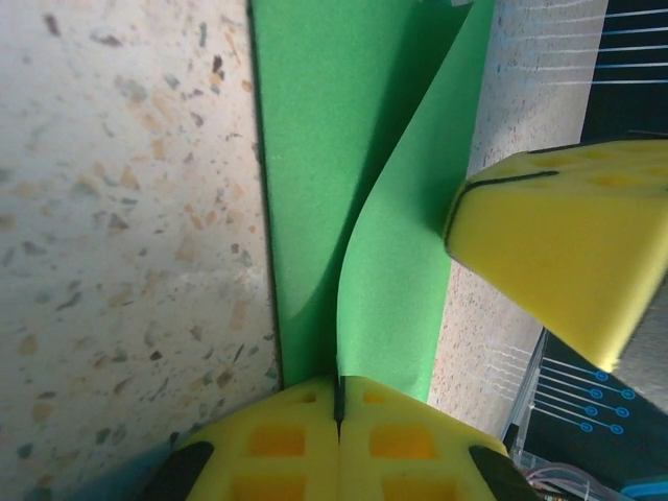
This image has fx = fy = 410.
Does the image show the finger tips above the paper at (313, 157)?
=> no
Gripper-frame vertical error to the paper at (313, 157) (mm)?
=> up: 54
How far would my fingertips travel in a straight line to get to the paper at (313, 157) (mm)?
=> 55
